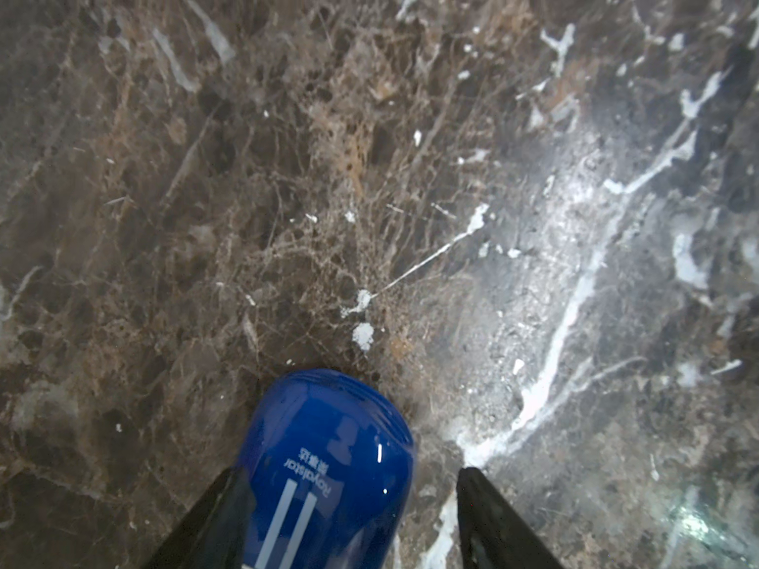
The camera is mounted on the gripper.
Query: how much do i slide the jaws over and up or down so they're lined up on the shaver at (323,430)
Answer in a sentence.
Result: To face the shaver at (323,430) head-on, the hand should translate 0.008 meters to the left and 0.009 meters up.
Query: How far does the TCP still need to travel forward to reach the level of the shaver at (323,430)? Answer in a sentence.
Result: The along-axis distance from the fingertips to the shaver at (323,430) works out to 0.009 meters.
